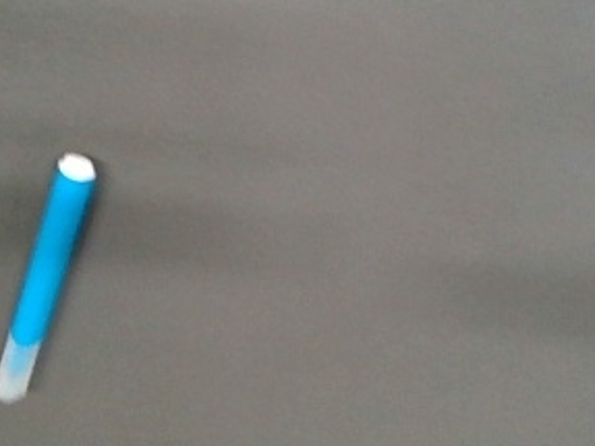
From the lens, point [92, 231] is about 35.3 cm away.
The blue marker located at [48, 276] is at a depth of 35.3 cm.
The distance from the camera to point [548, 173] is 33.9 cm.
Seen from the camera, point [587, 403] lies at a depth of 38.8 cm.
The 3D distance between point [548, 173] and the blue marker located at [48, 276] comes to 22.0 cm.
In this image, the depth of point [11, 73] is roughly 32.3 cm.
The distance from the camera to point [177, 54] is 31.9 cm.
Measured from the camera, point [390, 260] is 35.7 cm away.
